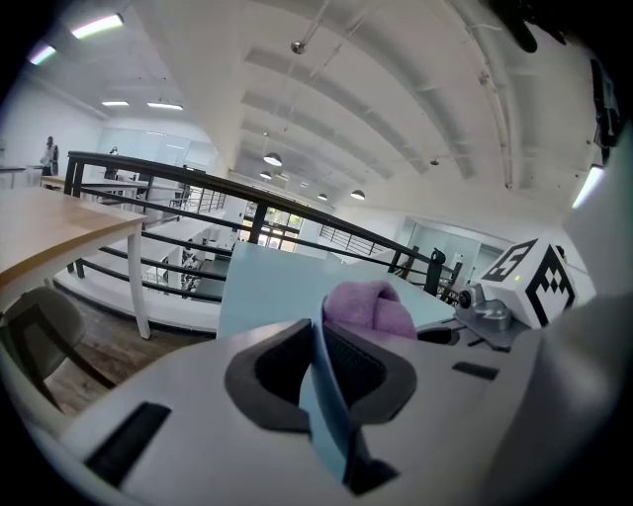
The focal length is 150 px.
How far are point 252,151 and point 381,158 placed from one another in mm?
5015

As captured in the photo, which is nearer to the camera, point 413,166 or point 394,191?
point 413,166

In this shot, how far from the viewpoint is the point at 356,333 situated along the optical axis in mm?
86

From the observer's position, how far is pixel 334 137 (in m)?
3.969

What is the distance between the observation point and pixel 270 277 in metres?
0.425

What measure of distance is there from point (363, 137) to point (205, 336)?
5.203 metres

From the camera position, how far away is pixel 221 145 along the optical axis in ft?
11.708

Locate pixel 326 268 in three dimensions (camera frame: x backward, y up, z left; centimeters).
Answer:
(-71.5, -8.8, -5.0)

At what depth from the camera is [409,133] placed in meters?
2.750

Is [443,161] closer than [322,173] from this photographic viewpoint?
Yes

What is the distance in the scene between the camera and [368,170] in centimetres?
520.2

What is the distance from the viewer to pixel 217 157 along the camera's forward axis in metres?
3.891

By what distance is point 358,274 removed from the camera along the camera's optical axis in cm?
81.1

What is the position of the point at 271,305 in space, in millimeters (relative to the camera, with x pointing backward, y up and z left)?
(-298, -119, 95)

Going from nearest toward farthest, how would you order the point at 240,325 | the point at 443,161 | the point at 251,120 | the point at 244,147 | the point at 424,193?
the point at 240,325 → the point at 443,161 → the point at 251,120 → the point at 424,193 → the point at 244,147

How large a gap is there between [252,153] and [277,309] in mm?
7028

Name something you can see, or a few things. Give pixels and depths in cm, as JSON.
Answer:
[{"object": "black railing", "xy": [199, 178], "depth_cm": 62.7}]

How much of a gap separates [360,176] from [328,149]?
1903 millimetres
